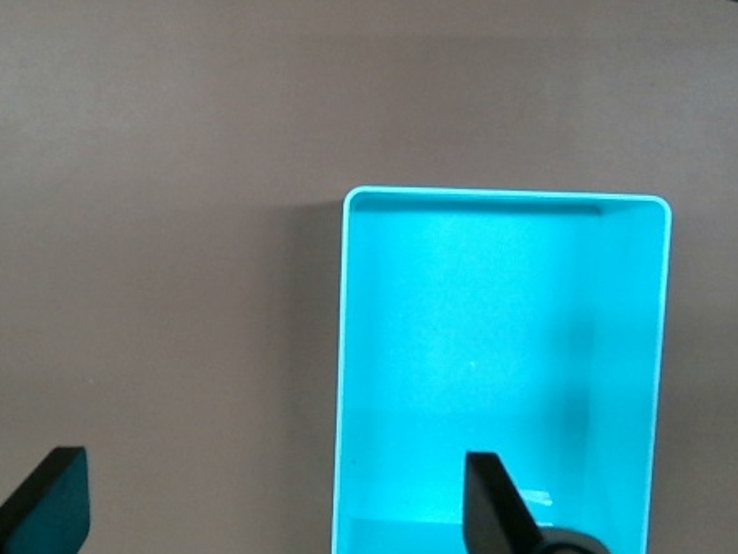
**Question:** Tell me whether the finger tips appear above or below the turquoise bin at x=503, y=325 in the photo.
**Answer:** below

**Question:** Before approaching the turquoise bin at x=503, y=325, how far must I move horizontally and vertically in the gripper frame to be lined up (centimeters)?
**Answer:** right: 17.6cm, then down: 7.5cm

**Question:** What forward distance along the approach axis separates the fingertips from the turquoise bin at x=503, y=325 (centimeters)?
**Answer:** 40.7cm

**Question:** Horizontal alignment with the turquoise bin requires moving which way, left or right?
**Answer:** right

